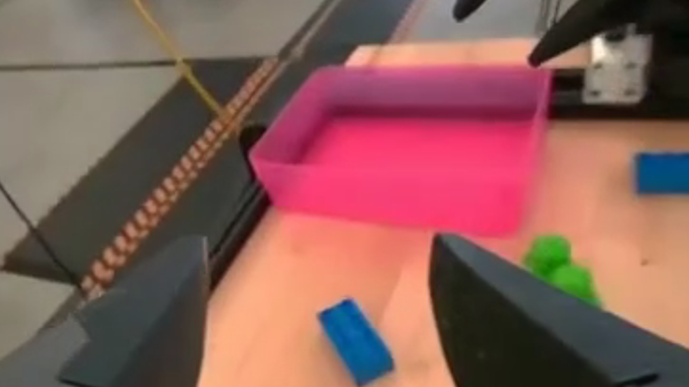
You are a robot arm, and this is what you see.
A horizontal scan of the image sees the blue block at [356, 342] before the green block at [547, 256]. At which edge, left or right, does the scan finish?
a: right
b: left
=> a
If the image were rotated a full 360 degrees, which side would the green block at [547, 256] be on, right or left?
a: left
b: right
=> b
